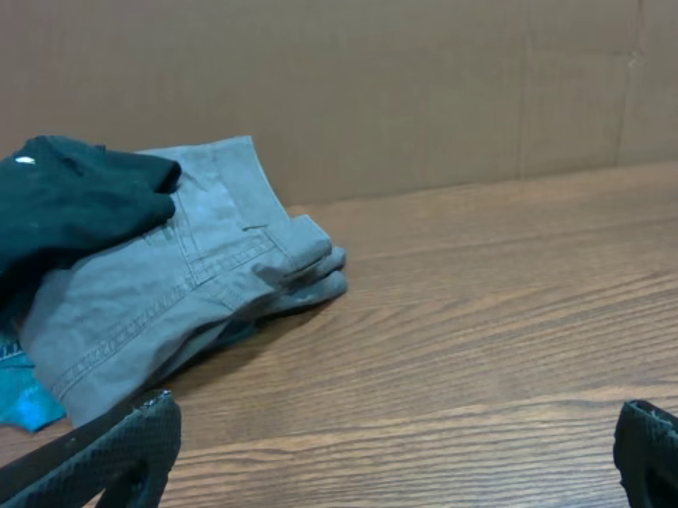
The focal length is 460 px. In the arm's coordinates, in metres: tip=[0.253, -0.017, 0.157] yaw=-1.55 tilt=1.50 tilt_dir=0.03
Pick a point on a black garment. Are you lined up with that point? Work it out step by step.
Black garment: pixel (68, 198)
Spot straight below the gripper: below the image
Gap right in the image: about -0.242 m
Gap up in the image: about 0.236 m
Image right, in the arm's axes = (cos(yaw), sin(yaw)) = (cos(-1.55), sin(-1.55)) = (0.021, -1.000)
Image up, in the arm's axes = (-sin(yaw), cos(yaw)) = (1.000, 0.021)
Move = gap right * image right + gap up * image up = -0.242 * (0.021, -1.000) + 0.236 * (1.000, 0.021) = (0.231, 0.247) m
New position = tip + move = (0.253, -0.017) + (0.231, 0.247) = (0.484, 0.230) m
Length of the move = sqrt(0.231^2 + 0.247^2) = 0.338 m
Lined up (within 0.02 m)? 0.338 >= 0.02, so no
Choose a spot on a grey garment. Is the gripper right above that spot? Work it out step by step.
Grey garment: pixel (122, 308)
Spot straight below the gripper: below the image
Gap right in the image: about -0.196 m
Gap up in the image: about 0.182 m
Image right, in the arm's axes = (cos(yaw), sin(yaw)) = (cos(-1.55), sin(-1.55)) = (0.021, -1.000)
Image up, in the arm's axes = (-sin(yaw), cos(yaw)) = (1.000, 0.021)
Move = gap right * image right + gap up * image up = -0.196 * (0.021, -1.000) + 0.182 * (1.000, 0.021) = (0.178, 0.200) m
New position = tip + move = (0.253, -0.017) + (0.178, 0.200) = (0.431, 0.183) m
Length of the move = sqrt(0.178^2 + 0.200^2) = 0.268 m
Lined up (within 0.02 m)? 0.268 >= 0.02, so no
